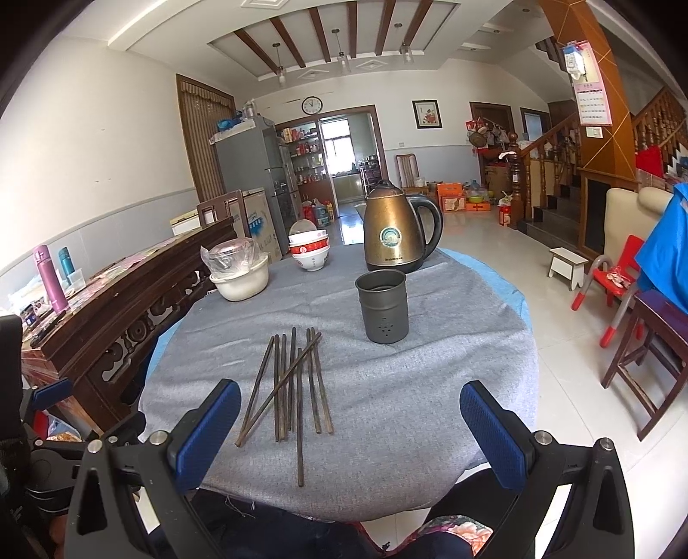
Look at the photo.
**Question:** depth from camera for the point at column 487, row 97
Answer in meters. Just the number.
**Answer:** 3.278

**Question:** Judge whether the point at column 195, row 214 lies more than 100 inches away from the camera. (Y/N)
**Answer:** N

